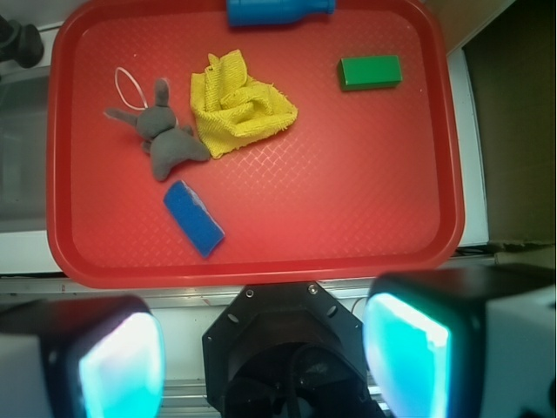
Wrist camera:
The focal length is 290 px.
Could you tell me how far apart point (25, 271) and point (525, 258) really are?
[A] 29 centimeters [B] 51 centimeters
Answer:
[B] 51 centimeters
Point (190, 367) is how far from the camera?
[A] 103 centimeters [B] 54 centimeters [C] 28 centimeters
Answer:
[C] 28 centimeters
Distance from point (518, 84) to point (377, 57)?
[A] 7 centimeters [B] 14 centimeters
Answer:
[B] 14 centimeters
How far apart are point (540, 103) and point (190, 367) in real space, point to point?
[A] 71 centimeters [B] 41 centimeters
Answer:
[B] 41 centimeters
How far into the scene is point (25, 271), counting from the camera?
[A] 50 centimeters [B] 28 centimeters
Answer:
[B] 28 centimeters
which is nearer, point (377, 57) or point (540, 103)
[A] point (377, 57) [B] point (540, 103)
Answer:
[B] point (540, 103)
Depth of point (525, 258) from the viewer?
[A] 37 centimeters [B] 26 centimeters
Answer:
[B] 26 centimeters
